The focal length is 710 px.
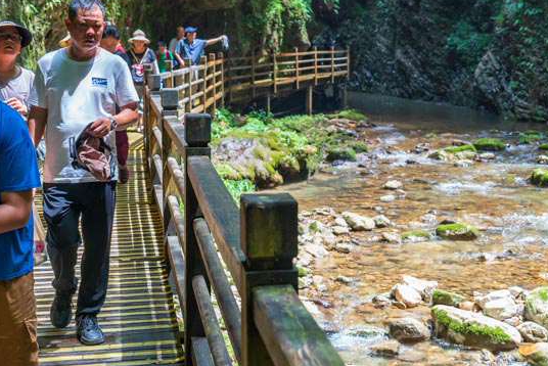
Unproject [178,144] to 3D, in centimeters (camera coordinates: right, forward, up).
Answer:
(-58, 439, 24)

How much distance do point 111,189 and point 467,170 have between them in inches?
515

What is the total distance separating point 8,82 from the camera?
4.18 metres

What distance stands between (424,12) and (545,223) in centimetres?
2013

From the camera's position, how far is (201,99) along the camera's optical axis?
53.1 feet

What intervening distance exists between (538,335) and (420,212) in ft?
17.9

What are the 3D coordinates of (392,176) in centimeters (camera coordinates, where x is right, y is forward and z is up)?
(261, 1550, 15)

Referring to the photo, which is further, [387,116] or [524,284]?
[387,116]

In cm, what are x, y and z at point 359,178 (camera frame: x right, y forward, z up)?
(186, 1531, 11)

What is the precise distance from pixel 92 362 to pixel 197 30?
18.4 m

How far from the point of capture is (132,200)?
25.0ft

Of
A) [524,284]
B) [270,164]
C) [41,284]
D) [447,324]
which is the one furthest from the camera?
[270,164]

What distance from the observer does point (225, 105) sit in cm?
2154

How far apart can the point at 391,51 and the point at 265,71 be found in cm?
1076

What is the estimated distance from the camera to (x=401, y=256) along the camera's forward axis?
10009 millimetres

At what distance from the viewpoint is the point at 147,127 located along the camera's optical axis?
7759mm

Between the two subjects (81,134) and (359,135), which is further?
(359,135)

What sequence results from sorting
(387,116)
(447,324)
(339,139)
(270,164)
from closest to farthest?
(447,324)
(270,164)
(339,139)
(387,116)

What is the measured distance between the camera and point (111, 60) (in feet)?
12.9

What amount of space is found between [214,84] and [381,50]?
53.9ft

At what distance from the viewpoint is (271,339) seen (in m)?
1.65

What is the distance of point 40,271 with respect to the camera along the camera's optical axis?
546 centimetres

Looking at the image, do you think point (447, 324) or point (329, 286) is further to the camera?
point (329, 286)
